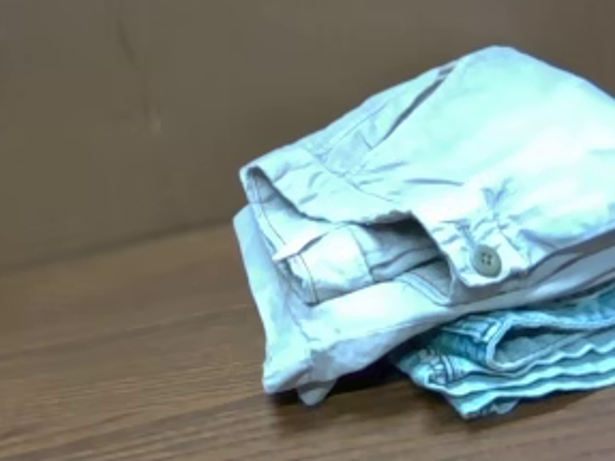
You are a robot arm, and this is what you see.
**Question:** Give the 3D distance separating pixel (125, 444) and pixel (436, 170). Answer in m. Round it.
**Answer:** approximately 0.25 metres

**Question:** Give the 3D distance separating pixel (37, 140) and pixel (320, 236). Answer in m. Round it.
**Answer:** approximately 0.31 metres

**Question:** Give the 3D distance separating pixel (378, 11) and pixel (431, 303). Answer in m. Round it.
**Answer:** approximately 0.29 metres

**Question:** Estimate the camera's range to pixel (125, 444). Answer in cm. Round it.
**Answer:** approximately 39 centimetres

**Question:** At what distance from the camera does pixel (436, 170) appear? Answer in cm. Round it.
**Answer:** approximately 44 centimetres

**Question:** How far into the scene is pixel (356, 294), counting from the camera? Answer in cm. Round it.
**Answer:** approximately 38 centimetres

